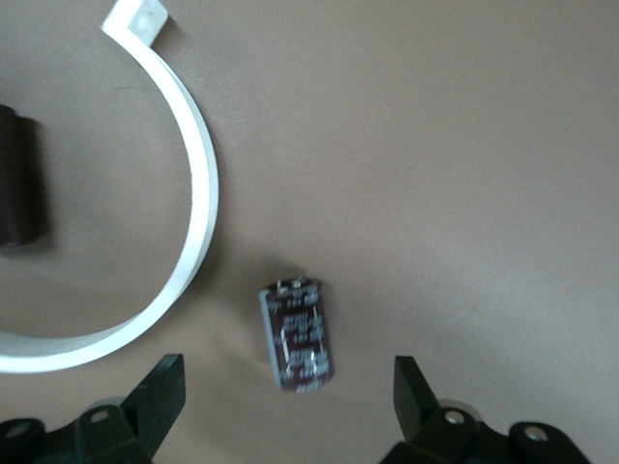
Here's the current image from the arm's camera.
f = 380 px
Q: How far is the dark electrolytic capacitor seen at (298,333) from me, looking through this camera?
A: 0.169 m.
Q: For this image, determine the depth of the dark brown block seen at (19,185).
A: 0.170 m.
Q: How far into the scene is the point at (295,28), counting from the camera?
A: 0.180 m.
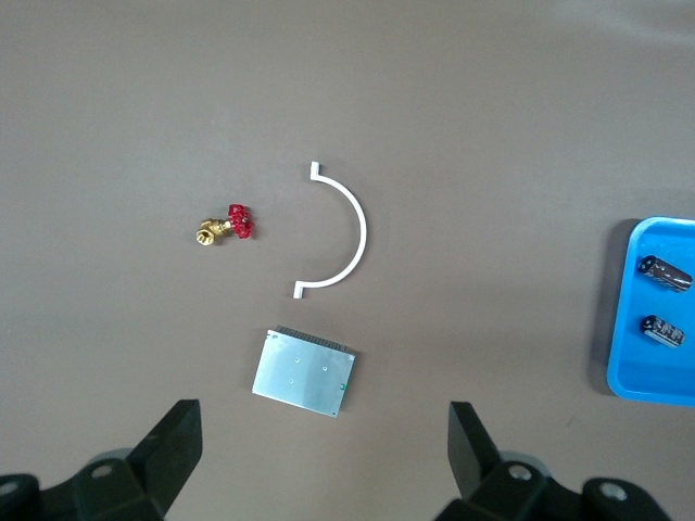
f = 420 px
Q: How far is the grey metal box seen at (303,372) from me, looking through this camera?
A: 0.606 m.
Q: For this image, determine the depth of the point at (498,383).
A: 0.635 m.
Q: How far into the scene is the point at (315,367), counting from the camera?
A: 0.605 m.
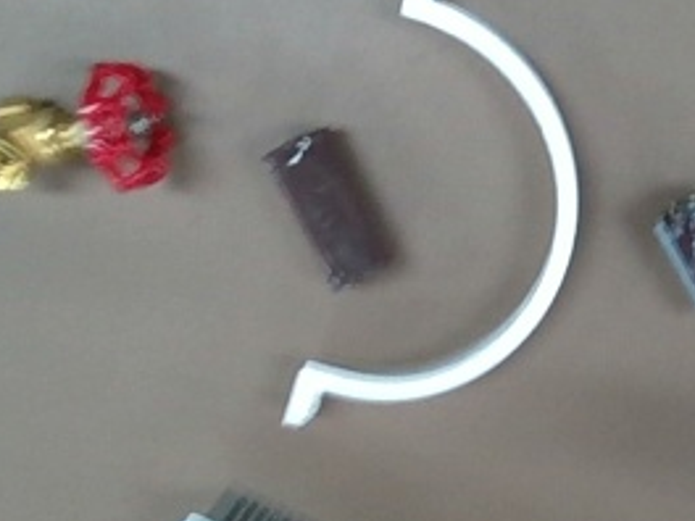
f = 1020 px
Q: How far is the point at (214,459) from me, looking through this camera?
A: 0.467 m.
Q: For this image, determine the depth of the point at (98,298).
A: 0.463 m.
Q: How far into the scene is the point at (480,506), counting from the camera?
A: 0.446 m.
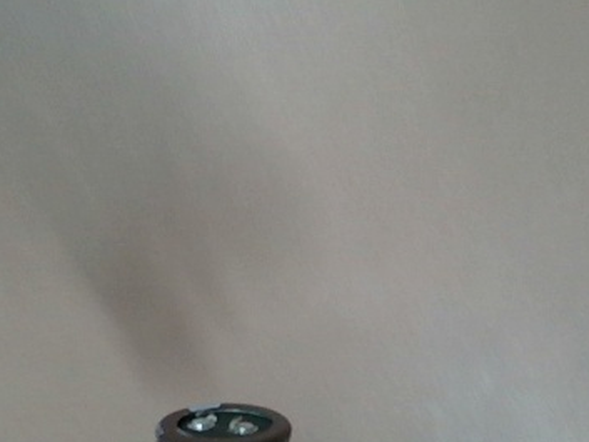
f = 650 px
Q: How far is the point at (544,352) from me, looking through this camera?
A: 0.241 m.
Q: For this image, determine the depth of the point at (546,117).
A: 0.236 m.
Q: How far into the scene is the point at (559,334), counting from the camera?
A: 0.241 m.
